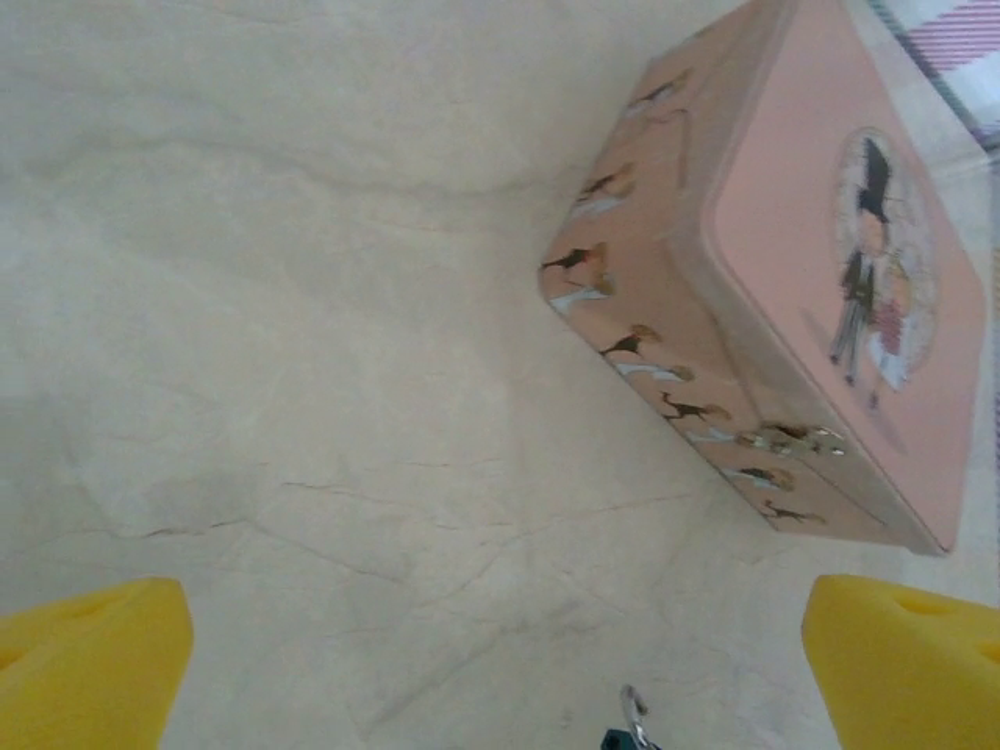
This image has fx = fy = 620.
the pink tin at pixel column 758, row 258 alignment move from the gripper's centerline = Right 9 cm, up 1 cm
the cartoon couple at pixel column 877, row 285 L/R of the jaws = Right
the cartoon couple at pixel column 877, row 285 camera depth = 28 cm
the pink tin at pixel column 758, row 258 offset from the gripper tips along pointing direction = 15 cm
